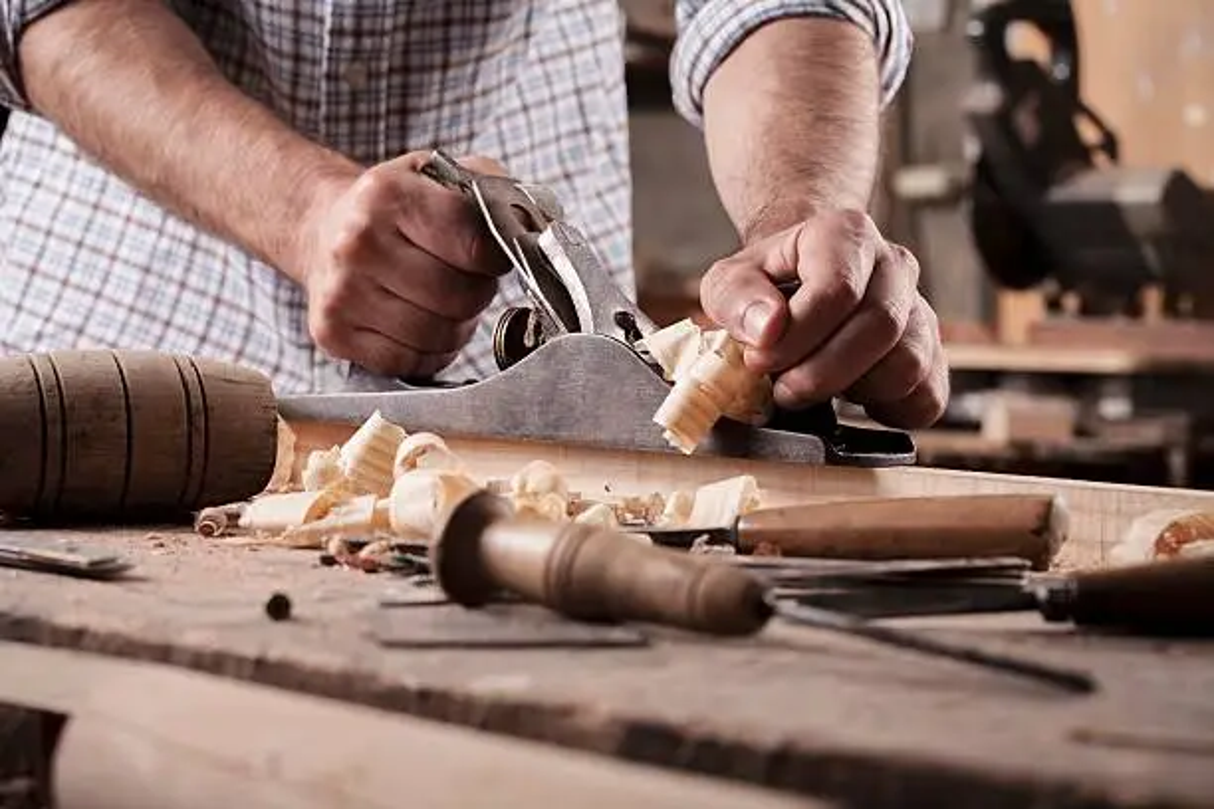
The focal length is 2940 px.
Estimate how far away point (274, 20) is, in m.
1.71
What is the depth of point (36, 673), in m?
0.98
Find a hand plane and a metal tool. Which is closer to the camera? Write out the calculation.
Hand plane: at (576, 359), depth ≈ 142.7 cm
Metal tool: at (645, 581), depth ≈ 94.9 cm
Depths: 94.9 < 142.7
Closer: metal tool
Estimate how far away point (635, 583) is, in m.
0.95
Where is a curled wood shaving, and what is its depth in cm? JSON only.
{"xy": [705, 383], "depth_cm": 130.9}
